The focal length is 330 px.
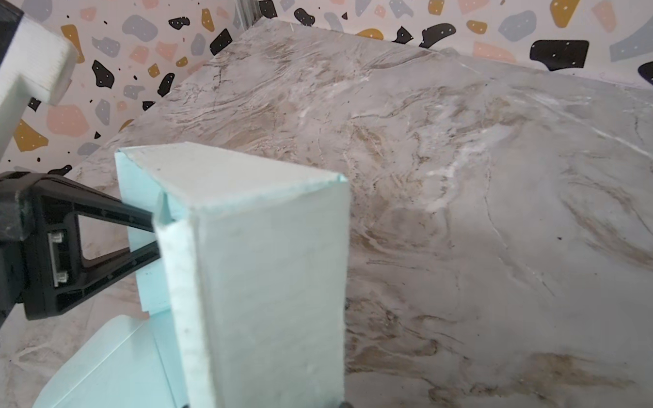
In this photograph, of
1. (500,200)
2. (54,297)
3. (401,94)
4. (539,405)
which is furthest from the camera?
(401,94)

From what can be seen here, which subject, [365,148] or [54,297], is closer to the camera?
[54,297]

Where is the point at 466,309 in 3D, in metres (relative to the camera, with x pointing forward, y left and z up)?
(0.283, -0.109, -0.081)

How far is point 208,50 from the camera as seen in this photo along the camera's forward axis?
2.161ft

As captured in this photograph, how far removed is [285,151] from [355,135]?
88 mm

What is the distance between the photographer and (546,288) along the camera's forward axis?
0.290 m

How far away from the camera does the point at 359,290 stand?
299mm

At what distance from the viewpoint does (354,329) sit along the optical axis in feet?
0.908

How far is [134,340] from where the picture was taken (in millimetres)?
184

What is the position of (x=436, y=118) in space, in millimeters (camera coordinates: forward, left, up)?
(430, -124, 92)

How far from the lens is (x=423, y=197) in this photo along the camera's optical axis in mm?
357

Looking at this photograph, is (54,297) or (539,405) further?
(539,405)

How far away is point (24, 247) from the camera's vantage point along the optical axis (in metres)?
0.134

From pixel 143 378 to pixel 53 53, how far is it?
6.41 inches

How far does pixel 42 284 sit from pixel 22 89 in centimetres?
8.9

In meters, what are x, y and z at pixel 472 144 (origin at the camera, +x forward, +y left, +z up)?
(0.397, -0.153, 0.057)

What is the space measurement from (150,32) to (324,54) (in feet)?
1.009

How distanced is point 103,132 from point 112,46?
5.31 inches

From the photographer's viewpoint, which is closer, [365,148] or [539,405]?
[539,405]

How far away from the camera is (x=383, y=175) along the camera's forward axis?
381 mm

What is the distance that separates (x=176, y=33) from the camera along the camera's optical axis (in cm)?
59.4

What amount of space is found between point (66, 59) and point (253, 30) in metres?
0.559

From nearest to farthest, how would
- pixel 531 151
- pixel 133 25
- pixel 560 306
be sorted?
pixel 560 306
pixel 531 151
pixel 133 25
